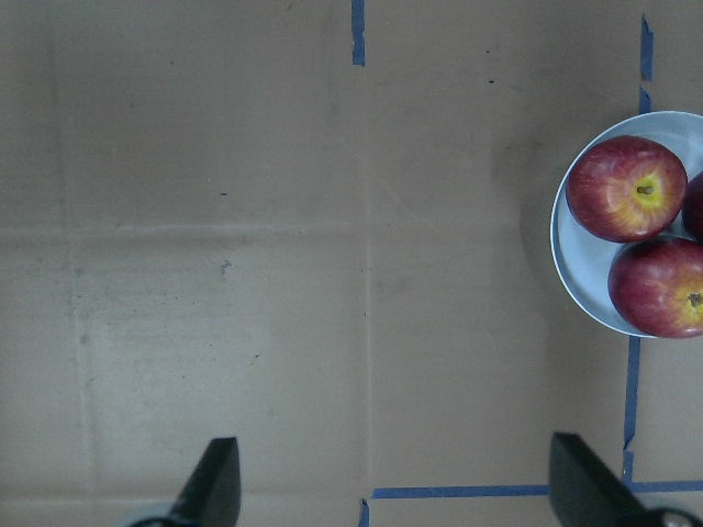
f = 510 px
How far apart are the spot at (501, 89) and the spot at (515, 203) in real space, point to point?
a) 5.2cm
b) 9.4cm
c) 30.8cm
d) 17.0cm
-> b
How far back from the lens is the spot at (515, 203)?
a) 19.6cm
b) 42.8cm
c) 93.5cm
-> b
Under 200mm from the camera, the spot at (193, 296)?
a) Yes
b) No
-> b
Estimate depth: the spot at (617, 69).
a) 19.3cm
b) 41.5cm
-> b
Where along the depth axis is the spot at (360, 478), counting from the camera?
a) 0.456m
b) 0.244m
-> a
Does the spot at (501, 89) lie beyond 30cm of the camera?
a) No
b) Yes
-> b
